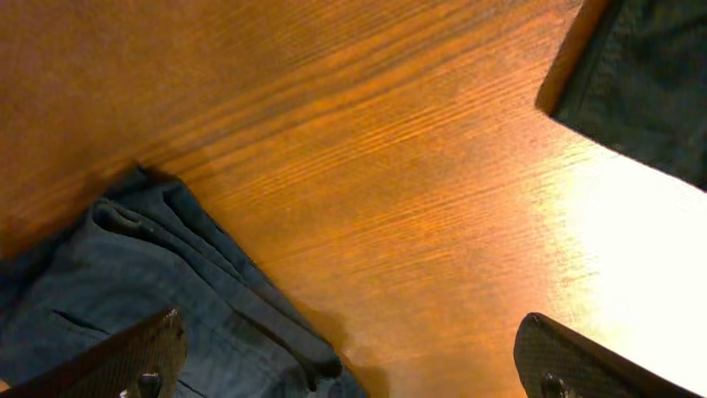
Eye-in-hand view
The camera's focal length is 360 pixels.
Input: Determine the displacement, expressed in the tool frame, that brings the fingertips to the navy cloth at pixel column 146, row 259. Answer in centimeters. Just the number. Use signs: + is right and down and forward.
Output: -14.9, 7.7, 14.4
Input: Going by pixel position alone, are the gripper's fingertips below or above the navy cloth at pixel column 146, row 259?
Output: below
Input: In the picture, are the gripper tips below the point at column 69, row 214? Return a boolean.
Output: true
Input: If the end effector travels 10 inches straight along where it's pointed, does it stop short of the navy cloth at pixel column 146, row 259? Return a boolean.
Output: false
